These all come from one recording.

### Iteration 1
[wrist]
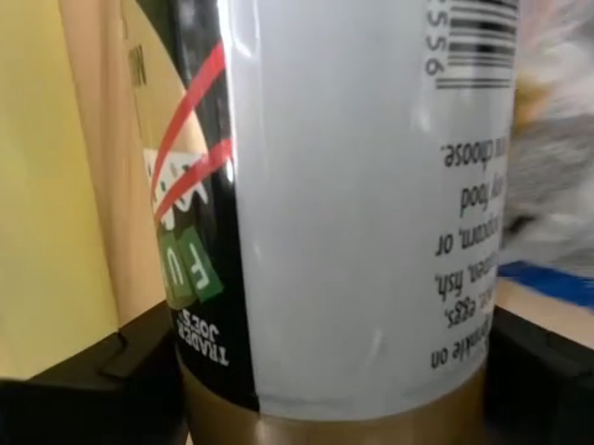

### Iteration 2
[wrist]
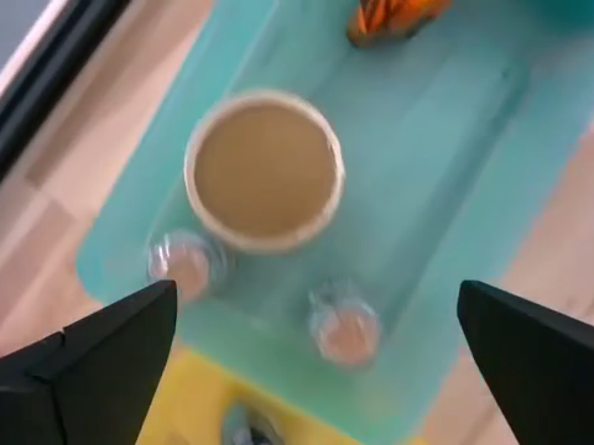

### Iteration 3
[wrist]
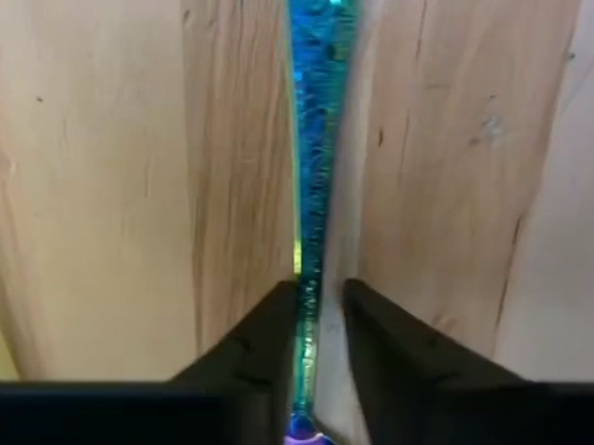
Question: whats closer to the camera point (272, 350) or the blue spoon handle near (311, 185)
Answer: The closer one is point (272, 350).

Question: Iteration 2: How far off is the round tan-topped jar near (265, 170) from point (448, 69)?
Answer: Close to 17.4 centimetres.

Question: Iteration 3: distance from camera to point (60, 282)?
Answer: Roughly 10.2 centimetres from the viewpoint.

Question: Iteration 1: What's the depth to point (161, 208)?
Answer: 6.2 centimetres from the camera.

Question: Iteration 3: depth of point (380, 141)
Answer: Approximately 8.6 centimetres.

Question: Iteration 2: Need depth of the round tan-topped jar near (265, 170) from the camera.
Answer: Roughly 14.9 centimetres from the viewpoint.

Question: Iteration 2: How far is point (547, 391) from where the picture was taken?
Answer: Maybe 7.7 centimetres.

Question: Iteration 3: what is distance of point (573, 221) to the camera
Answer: The camera is 9.4 centimetres from point (573, 221).

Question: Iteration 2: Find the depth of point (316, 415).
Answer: Point (316, 415) sits about 26.2 centimetres away.

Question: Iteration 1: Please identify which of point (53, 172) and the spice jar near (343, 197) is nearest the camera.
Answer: Closer: the spice jar near (343, 197)

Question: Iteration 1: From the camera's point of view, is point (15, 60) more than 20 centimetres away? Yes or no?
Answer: no

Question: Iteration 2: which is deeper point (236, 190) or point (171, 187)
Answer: Point (171, 187) sits farther back.

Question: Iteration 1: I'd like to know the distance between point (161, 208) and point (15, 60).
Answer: Looks like 8.8 centimetres.

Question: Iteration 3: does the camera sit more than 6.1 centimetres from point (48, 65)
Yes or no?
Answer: yes

